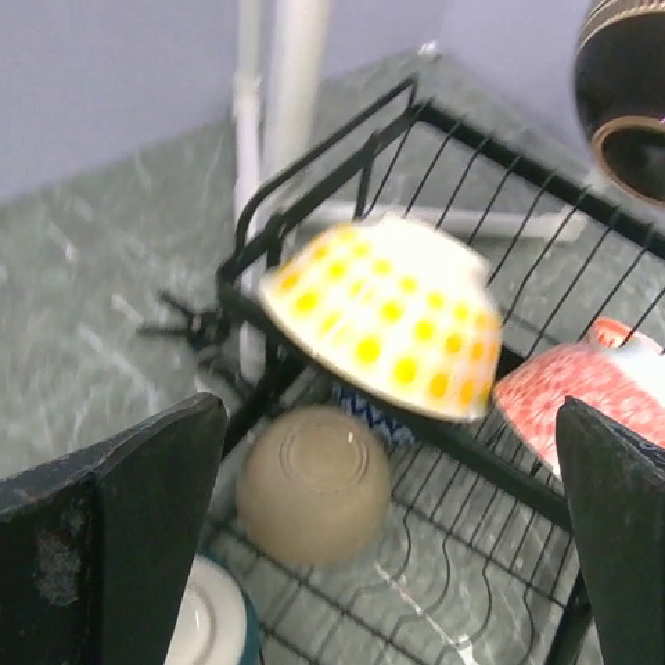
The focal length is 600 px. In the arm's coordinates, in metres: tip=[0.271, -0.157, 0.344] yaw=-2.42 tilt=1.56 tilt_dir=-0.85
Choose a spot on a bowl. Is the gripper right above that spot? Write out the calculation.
Bowl: at (377, 301)
Where the gripper would land: (297, 657)
Offset right in the picture ~ 0.002 m
Offset up in the picture ~ 0.073 m
Picture right, in the arm's axes = (cos(yaw), sin(yaw)) = (cos(-2.42), sin(-2.42)) = (-0.751, -0.661)
Picture up, in the arm's axes = (-sin(yaw), cos(yaw)) = (0.661, -0.751)
Move = offset right * picture right + offset up * picture up = 0.002 * (-0.751, -0.661) + 0.073 * (0.661, -0.751) = (0.047, -0.056) m
New position = tip + move = (0.271, -0.157) + (0.047, -0.056) = (0.318, -0.213) m
Length of the move = sqrt(0.047**2 + (-0.056)**2) = 0.073 m
Lined up (within 0.02 m)? 0.073 >= 0.02, so no
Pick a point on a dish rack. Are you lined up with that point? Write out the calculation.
Dish rack: at (463, 592)
Where the gripper would land: (297, 657)
Offset right in the picture ~ 0.119 m
Offset up in the picture ~ 0.051 m
Picture right, in the arm's axes = (cos(yaw), sin(yaw)) = (cos(-2.42), sin(-2.42)) = (-0.751, -0.661)
Picture up, in the arm's axes = (-sin(yaw), cos(yaw)) = (0.661, -0.751)
Move = offset right * picture right + offset up * picture up = 0.119 * (-0.751, -0.661) + 0.051 * (0.661, -0.751) = (-0.056, -0.117) m
New position = tip + move = (0.271, -0.157) + (-0.056, -0.117) = (0.215, -0.274) m
Length of the move = sqrt((-0.056)**2 + (-0.117)**2) = 0.130 m
Lined up (within 0.02 m)? 0.130 >= 0.02, so no
